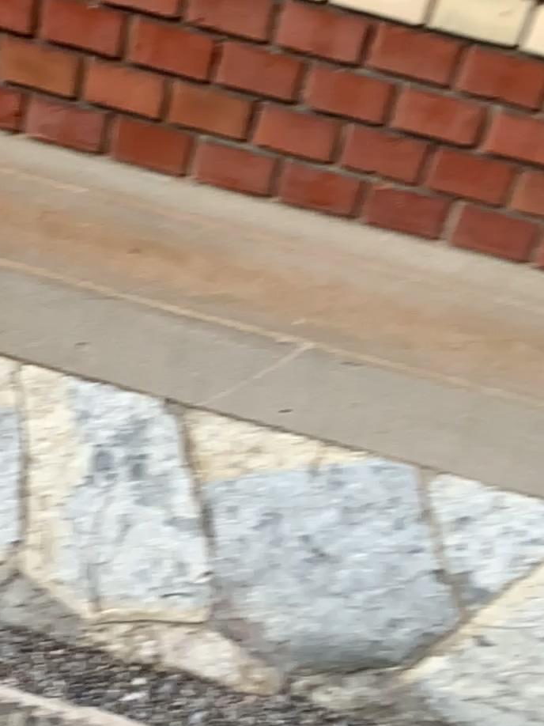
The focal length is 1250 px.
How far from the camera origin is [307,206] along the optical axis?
5.86 ft

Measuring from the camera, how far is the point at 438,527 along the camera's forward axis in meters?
1.93

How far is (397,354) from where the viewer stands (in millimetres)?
1811

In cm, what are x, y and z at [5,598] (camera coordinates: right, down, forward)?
(-45, 39, 207)

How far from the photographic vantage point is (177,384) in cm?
183

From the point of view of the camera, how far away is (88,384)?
1.84 meters

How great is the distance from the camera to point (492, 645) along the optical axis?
2.05m

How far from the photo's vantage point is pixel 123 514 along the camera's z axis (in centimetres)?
196

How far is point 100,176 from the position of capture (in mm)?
1779

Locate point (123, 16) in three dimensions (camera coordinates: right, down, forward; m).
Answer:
(-0.20, -0.47, 1.67)

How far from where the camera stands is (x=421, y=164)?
1746 millimetres
